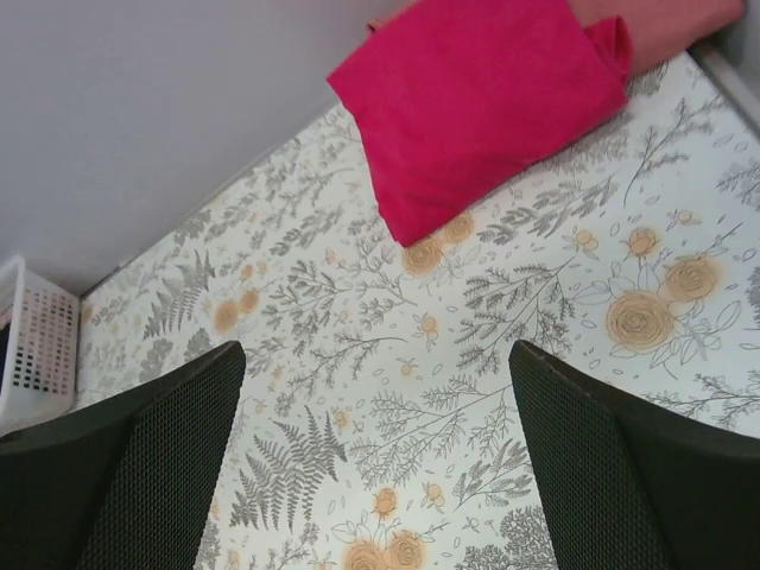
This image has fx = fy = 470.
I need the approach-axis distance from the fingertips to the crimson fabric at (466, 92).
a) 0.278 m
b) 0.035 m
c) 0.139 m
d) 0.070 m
a)
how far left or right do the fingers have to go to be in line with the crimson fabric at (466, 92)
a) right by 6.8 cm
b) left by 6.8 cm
a)
